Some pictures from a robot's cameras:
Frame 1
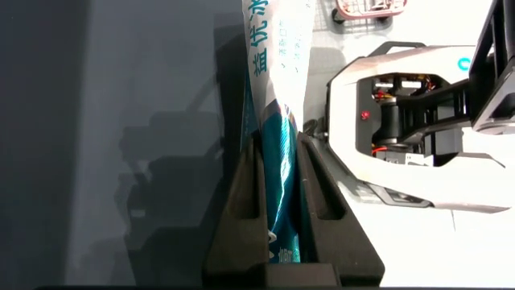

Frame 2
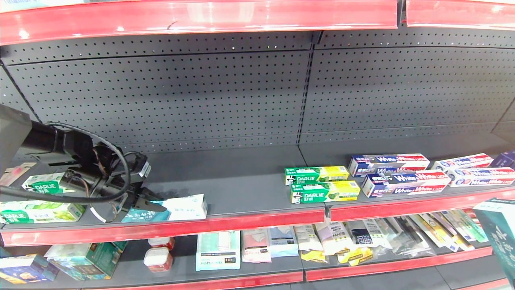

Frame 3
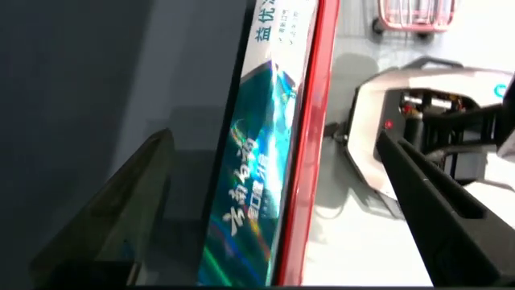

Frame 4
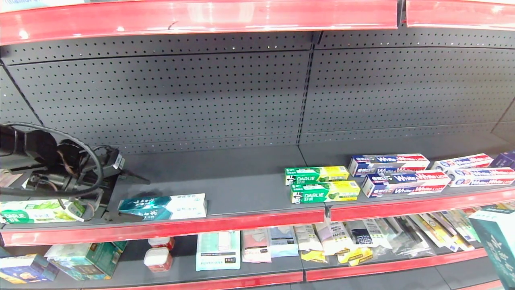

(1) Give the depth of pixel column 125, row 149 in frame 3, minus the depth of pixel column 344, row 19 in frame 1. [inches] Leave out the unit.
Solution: -35.9
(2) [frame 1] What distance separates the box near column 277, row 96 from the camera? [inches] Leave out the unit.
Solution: 4.3
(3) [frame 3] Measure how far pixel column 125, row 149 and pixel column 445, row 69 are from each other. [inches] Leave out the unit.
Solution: 40.3
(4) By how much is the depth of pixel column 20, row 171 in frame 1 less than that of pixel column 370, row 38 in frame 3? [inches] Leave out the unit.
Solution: 39.1
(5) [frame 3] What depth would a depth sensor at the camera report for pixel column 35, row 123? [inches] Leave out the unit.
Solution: 9.1
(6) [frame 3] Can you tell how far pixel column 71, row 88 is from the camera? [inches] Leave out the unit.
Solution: 9.2
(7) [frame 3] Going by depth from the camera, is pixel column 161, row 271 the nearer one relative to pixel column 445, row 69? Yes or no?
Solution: yes
